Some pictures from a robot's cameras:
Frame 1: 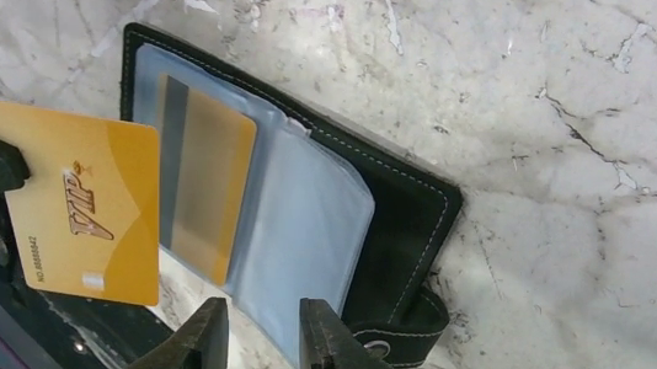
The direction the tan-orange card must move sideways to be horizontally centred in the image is right.
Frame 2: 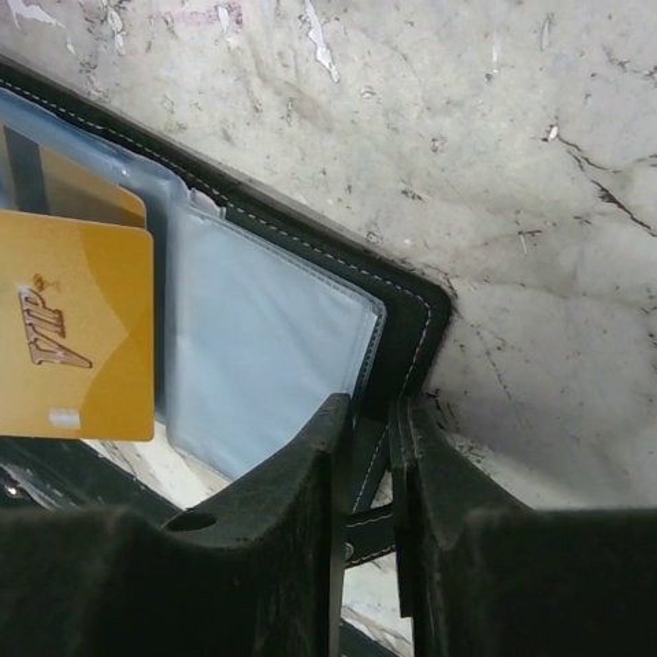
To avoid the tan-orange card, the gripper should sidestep right.
